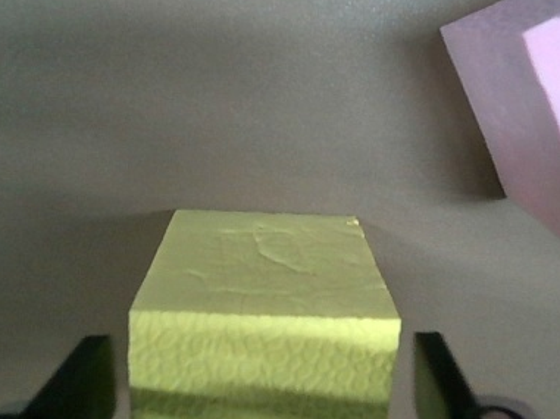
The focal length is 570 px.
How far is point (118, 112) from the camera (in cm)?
17.2
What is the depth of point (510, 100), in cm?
14.4
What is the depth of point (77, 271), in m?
0.183
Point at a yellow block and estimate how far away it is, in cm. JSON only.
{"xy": [262, 293], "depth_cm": 13.1}
